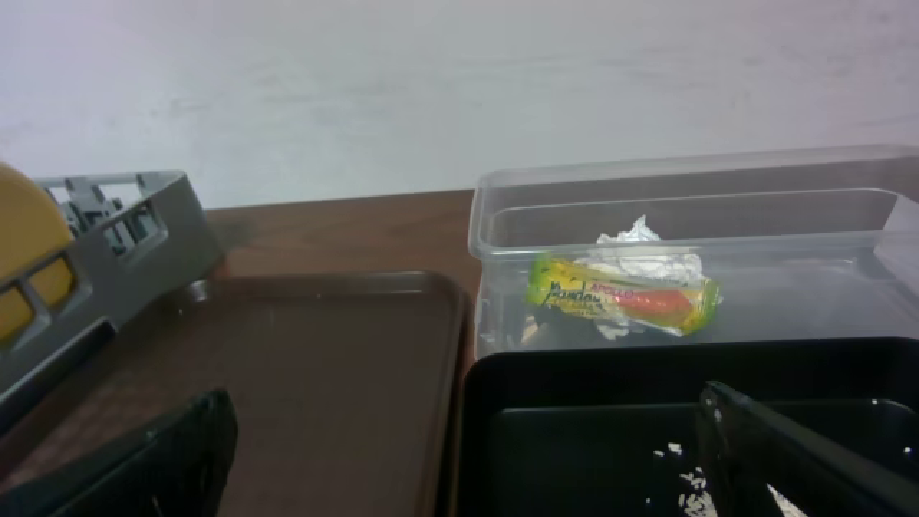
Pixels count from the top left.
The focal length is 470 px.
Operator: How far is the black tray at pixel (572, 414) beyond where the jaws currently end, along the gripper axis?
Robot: Roughly 5.9 inches.
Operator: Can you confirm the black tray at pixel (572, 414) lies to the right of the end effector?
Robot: Yes.
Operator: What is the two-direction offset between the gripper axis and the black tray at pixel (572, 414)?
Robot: 2.8 inches right and 5.4 inches down.
